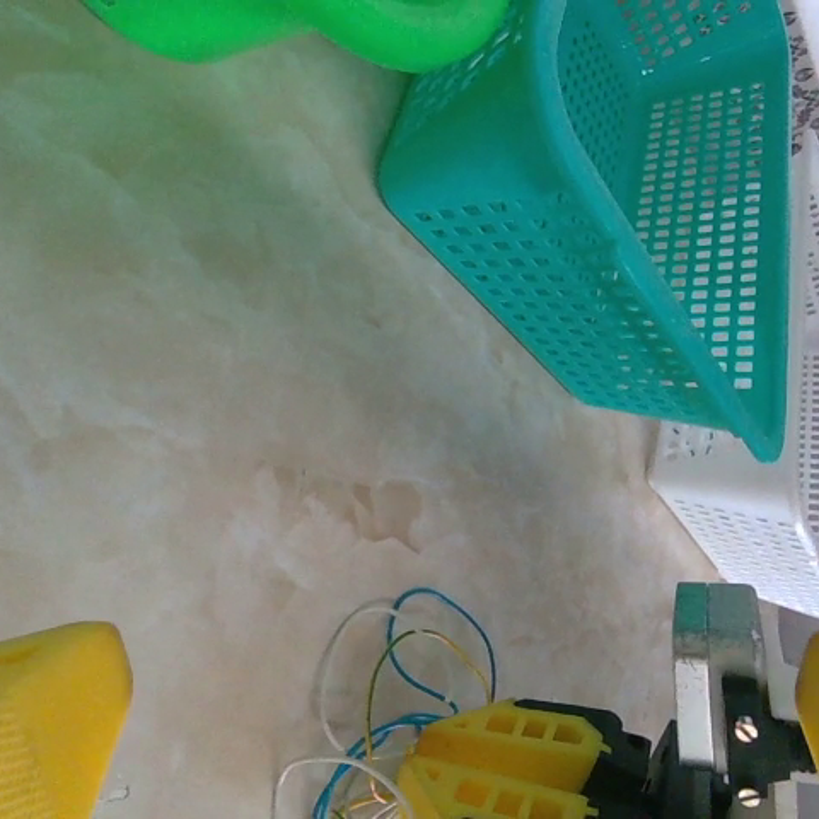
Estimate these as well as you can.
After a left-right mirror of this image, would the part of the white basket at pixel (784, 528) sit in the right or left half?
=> left
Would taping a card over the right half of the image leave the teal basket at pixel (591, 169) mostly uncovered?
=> no
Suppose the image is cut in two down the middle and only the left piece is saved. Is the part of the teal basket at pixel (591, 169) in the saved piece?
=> no
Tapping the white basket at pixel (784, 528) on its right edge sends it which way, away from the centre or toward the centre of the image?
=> toward the centre
